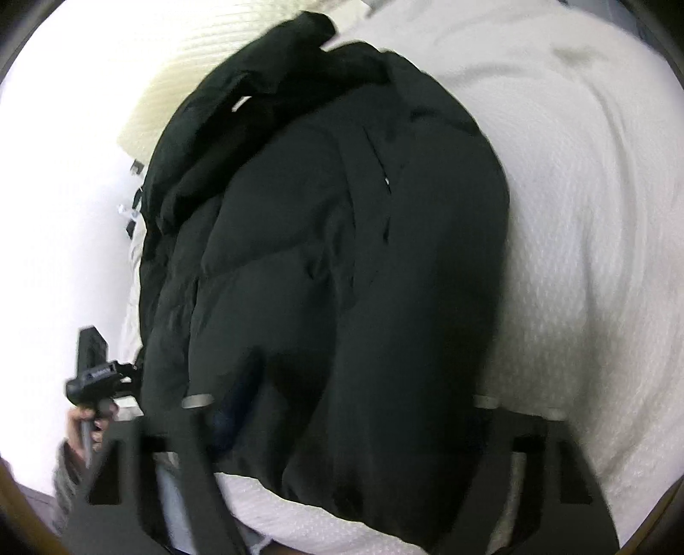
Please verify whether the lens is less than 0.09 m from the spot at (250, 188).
No
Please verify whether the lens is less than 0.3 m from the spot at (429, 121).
Yes
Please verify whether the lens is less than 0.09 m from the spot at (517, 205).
No
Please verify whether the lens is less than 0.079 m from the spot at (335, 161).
No
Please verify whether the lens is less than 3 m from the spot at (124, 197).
Yes
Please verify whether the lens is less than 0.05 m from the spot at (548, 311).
No
